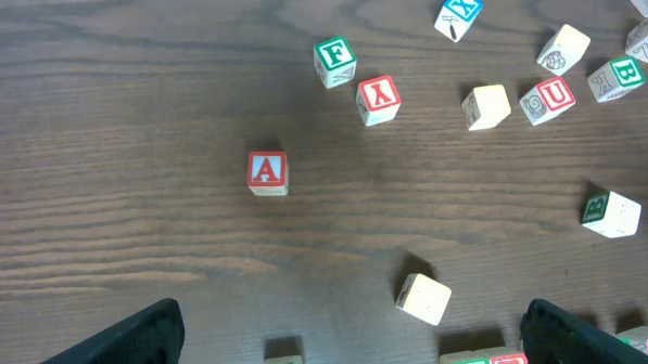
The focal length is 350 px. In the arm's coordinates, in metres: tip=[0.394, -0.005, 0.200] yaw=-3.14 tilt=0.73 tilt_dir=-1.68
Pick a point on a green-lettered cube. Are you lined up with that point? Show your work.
Green-lettered cube: at (611, 212)
Going straight down, the gripper lands at: (323, 302)
Offset right in the picture ≈ 0.245 m
Offset up in the picture ≈ 0.077 m
Picture right, in the arm's axes = (cos(yaw), sin(yaw)) = (cos(-3.14), sin(-3.14)) = (-1.000, -0.002)
Picture up, in the arm's axes = (-sin(yaw), cos(yaw)) = (0.002, -1.000)
Move = offset right * picture right + offset up * picture up = 0.245 * (-1.000, -0.002) + 0.077 * (0.002, -1.000) = (-0.245, -0.077) m
New position = tip + move = (0.394, -0.005) + (-0.245, -0.077) = (0.149, -0.082) m
Length of the move = sqrt((-0.245)^2 + (-0.077)^2) = 0.257 m
Lined up (within 0.02 m)? 0.257 >= 0.02, so no
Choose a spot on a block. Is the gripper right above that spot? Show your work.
Block: at (566, 48)
Going straight down, the gripper lands at: (323, 302)
Offset right in the picture ≈ 0.227 m
Offset up in the picture ≈ 0.241 m
Picture right, in the arm's axes = (cos(yaw), sin(yaw)) = (cos(-3.14), sin(-3.14)) = (-1.000, -0.002)
Picture up, in the arm's axes = (-sin(yaw), cos(yaw)) = (0.002, -1.000)
Move = offset right * picture right + offset up * picture up = 0.227 * (-1.000, -0.002) + 0.241 * (0.002, -1.000) = (-0.227, -0.241) m
New position = tip + move = (0.394, -0.005) + (-0.227, -0.241) = (0.167, -0.246) m
Length of the move = sqrt((-0.227)^2 + (-0.241)^2) = 0.331 m
Lined up (within 0.02 m)? 0.331 >= 0.02, so no
